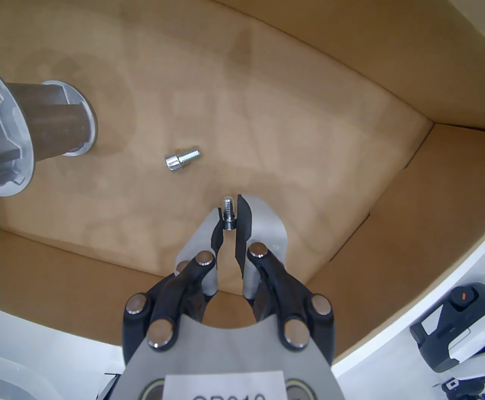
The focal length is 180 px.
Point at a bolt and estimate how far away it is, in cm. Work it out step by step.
Position in the image: (229, 213)
Edge pixels: (229, 196), (229, 230)
Size in the image = 230 - 196 = 34 px
Physical size: about 2.3 cm
Distance from the camera = focal length * physical size / size in the image = 180 * 2.3 / 34 = 12.2 cm
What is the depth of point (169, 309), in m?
0.064
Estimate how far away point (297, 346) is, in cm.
5.2
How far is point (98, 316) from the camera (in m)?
0.132
